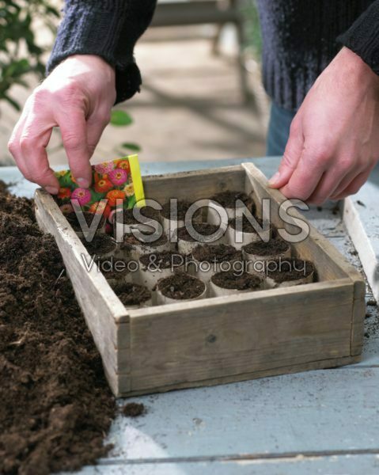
the wooden seed tray at [221, 318] width estimate (cm): 24.4
distance from the wooden seed tray at [221, 318] to the soil-filled paper pot at [234, 283] (cm): 7.5
farther item, the wooden seed tray at [221, 318] vs the seed packet at [104, 188]: seed packet
